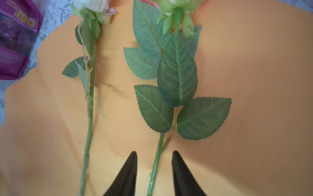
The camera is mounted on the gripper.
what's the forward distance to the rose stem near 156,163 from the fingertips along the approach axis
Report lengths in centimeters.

Roughly 1.5 cm ahead of the tips.

